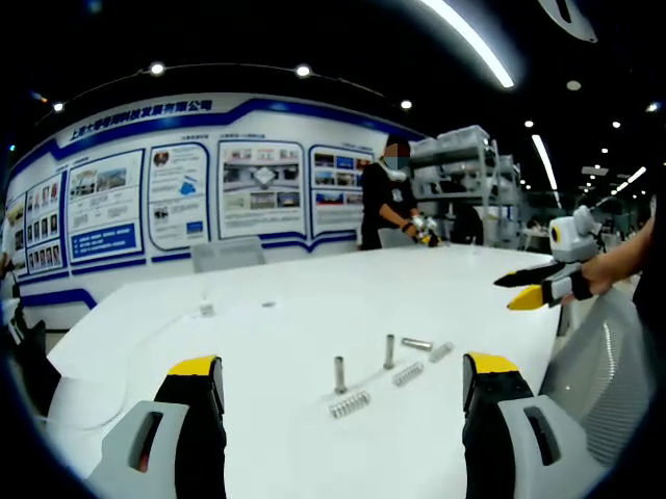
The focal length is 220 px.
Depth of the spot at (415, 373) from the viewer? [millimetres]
Roughly 281 millimetres.
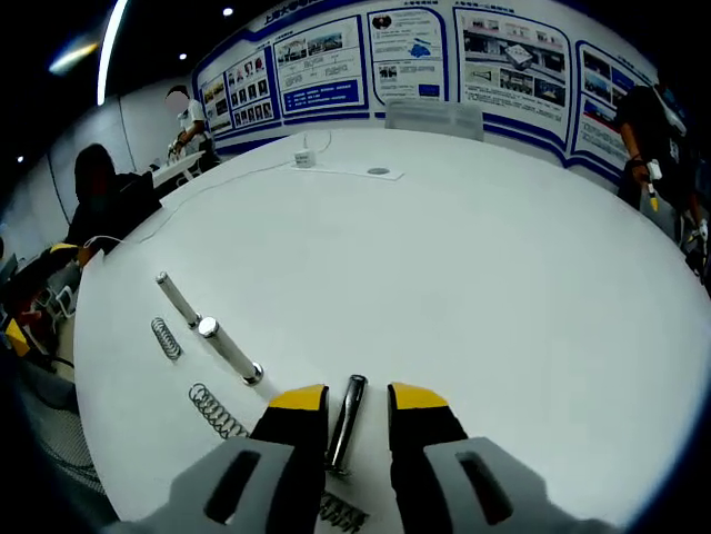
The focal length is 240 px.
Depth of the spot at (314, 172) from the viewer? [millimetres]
Roughly 426 millimetres.
